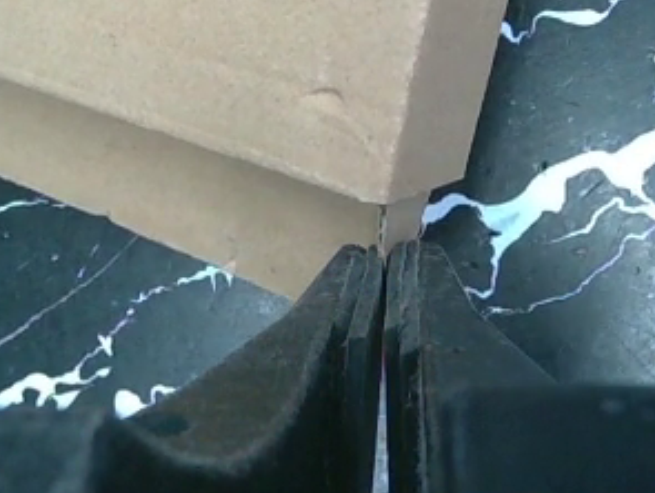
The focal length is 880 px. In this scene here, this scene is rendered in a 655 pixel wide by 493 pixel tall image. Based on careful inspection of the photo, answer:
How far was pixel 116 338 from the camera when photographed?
213mm

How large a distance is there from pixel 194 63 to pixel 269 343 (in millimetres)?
64

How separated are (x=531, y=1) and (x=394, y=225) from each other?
0.240 ft

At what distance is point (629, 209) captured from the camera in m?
0.183

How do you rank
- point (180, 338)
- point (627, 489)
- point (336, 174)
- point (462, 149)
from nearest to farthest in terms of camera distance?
point (627, 489) < point (336, 174) < point (462, 149) < point (180, 338)

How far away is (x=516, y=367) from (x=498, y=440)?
0.051 m

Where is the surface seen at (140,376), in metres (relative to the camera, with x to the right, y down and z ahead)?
(-0.042, 0.029, 0.211)

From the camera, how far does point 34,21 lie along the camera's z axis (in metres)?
0.160

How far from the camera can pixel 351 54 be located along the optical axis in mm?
135

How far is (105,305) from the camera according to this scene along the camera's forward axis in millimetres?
214

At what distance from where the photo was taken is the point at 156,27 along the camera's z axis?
0.489ft

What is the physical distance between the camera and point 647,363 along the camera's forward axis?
0.590 feet

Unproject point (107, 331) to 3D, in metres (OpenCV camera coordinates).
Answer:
(-0.050, 0.019, 0.214)

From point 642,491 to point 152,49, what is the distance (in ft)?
0.434

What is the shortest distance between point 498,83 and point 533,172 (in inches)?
0.86

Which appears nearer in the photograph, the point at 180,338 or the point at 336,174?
the point at 336,174

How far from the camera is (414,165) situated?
0.143 m

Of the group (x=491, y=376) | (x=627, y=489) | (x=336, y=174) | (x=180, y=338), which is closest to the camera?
(x=627, y=489)

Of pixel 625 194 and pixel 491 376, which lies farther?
pixel 625 194

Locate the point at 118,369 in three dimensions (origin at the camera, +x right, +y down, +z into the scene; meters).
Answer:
(-0.047, 0.028, 0.212)

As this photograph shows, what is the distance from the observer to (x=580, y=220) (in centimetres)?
18.5

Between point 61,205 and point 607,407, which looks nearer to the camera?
point 607,407
